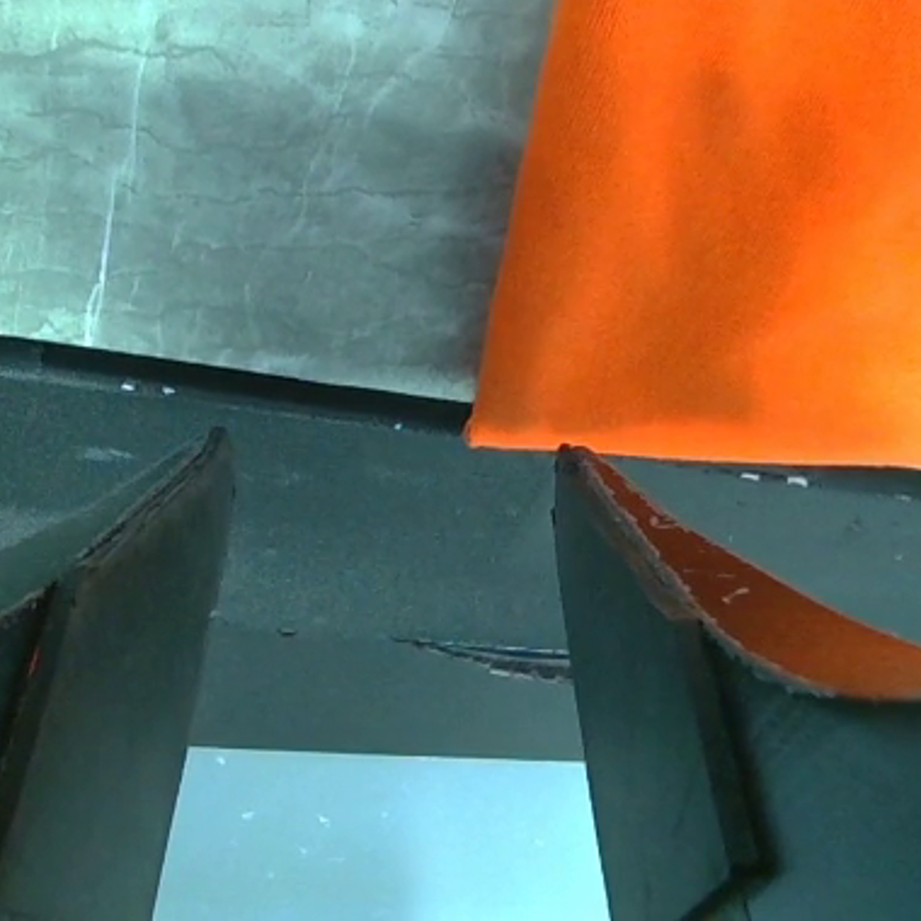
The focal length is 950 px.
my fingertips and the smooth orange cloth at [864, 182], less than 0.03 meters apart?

No

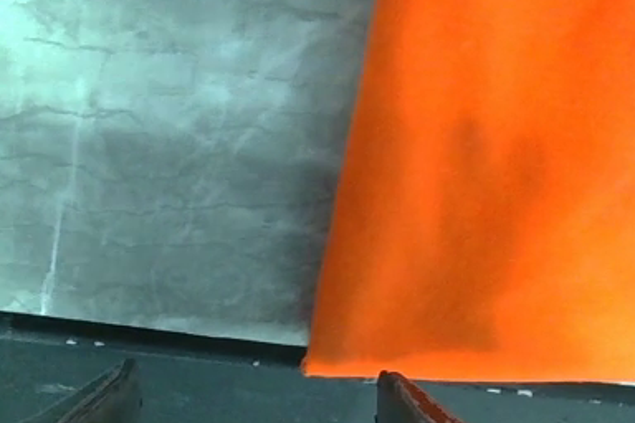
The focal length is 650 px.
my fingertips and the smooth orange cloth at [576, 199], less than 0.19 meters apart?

Yes

